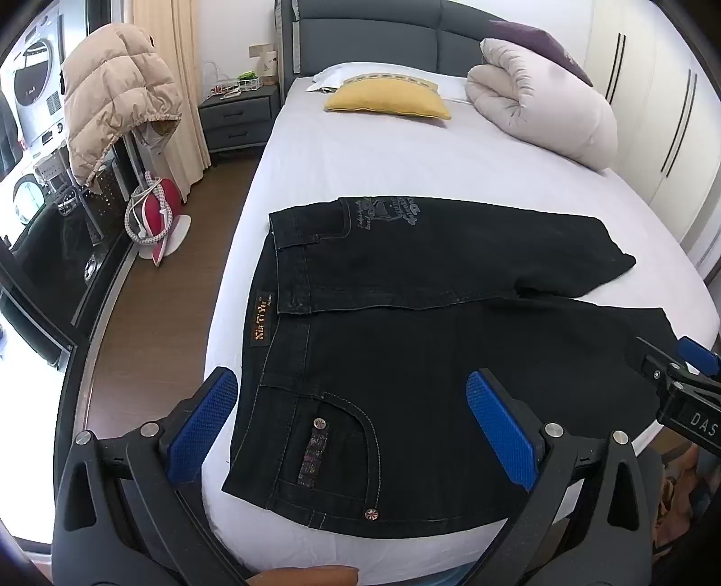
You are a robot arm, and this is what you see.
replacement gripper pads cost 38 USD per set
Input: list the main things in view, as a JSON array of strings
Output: ["bed", "black pants", "yellow pillow", "rolled duvet", "purple cushion", "nightstand", "wardrobe", "curtain", "puffy beige garment", "gripper jaws"]
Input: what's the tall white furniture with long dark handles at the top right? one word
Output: Wardrobe
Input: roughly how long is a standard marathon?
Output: about 42.2 km
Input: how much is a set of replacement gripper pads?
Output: A set of replacement gripper pads costs 38 USD.
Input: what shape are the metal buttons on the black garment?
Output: small and round
Input: Which is nearer to the camera, would you say: the spot at pixel 247,497 or the nightstand at 237,120?
Output: The spot at pixel 247,497.
